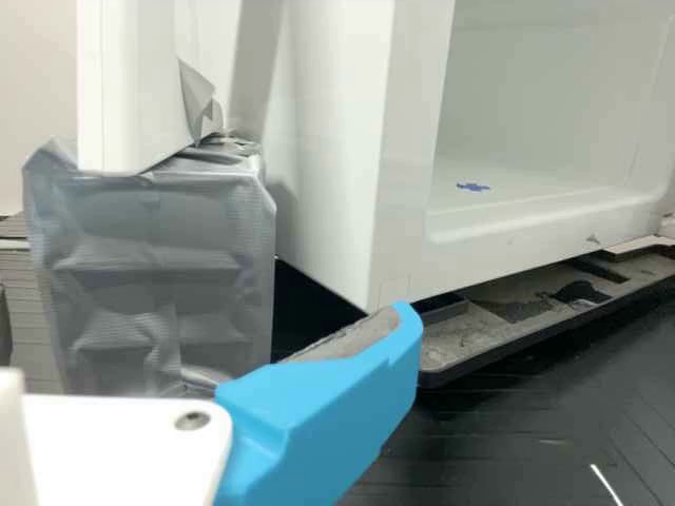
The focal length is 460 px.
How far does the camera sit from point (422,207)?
It's about 8.4in away.
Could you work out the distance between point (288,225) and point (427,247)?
About 3.3in.
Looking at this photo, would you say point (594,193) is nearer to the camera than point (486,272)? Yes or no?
no
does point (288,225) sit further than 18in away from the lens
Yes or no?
no
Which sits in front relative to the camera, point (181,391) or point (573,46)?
Closer: point (181,391)
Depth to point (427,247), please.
Looks like 8.9in.
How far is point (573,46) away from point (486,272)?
Roughly 10.3in.
